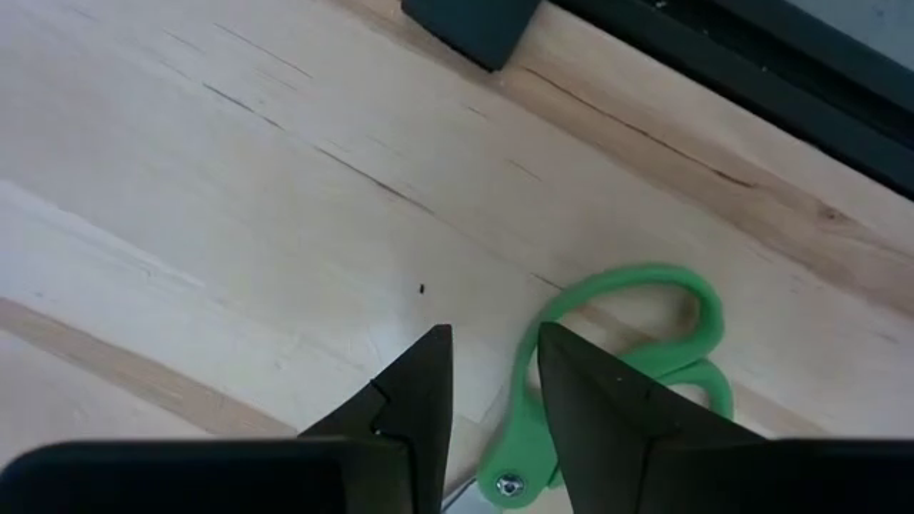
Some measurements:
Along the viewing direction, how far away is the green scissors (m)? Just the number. 0.126
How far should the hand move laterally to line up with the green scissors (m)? right 0.006
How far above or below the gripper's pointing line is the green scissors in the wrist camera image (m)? down 0.041
